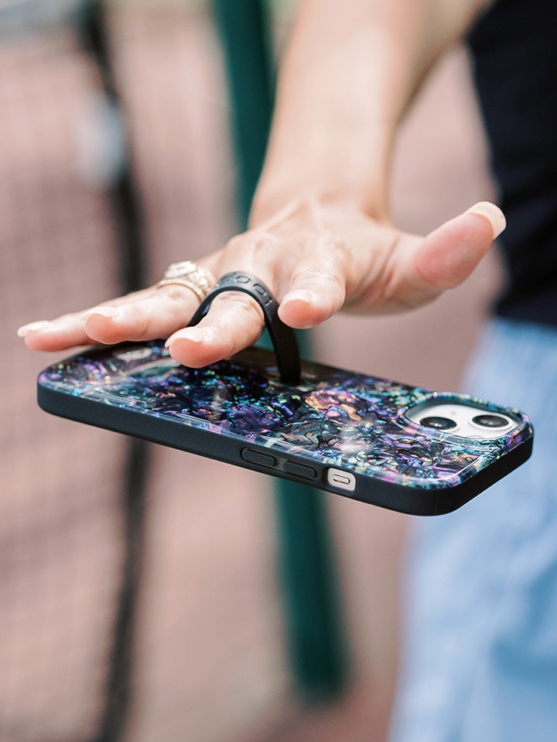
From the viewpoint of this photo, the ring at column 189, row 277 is 39.5 cm away.
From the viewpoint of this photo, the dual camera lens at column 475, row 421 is 38.7 cm away.
